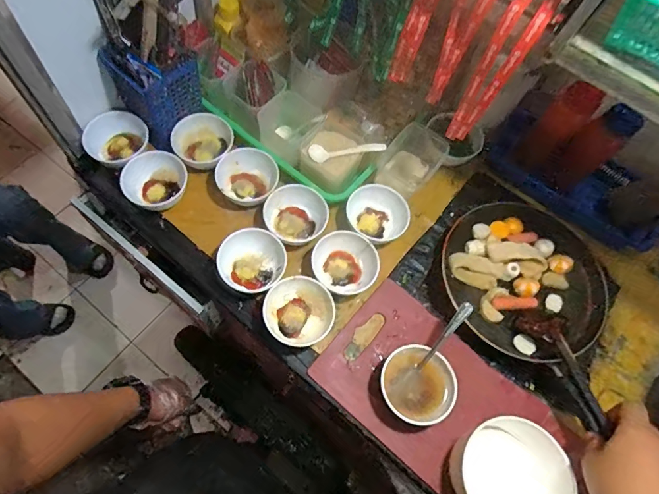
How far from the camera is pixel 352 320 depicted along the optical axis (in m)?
0.597

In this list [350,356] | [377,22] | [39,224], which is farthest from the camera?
[39,224]

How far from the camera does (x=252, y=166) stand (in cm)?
67.1

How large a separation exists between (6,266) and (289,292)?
1242mm

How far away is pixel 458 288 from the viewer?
0.618 m

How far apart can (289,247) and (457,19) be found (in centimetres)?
35.0

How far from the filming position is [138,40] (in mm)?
535

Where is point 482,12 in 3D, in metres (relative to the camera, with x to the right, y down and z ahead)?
(0.141, -0.217, 0.396)

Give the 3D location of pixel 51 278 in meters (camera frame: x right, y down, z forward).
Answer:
(-0.971, 0.109, 1.390)

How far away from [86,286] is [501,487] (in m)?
1.398

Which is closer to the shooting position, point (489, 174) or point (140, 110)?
point (140, 110)

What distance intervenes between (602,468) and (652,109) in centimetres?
33.5

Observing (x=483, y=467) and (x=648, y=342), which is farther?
(x=648, y=342)

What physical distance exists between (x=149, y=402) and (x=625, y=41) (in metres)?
0.716

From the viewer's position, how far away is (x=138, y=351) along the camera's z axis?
1.380 metres

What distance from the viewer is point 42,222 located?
1261 mm

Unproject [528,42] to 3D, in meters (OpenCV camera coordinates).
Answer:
(0.177, -0.183, 0.386)

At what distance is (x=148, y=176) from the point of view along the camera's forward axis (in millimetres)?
611

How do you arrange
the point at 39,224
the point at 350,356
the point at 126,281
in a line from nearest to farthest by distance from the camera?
the point at 350,356 < the point at 39,224 < the point at 126,281

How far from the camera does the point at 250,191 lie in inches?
25.25

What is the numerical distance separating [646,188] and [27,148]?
1.699 meters

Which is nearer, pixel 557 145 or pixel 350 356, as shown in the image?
pixel 350 356

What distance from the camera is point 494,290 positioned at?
625 millimetres
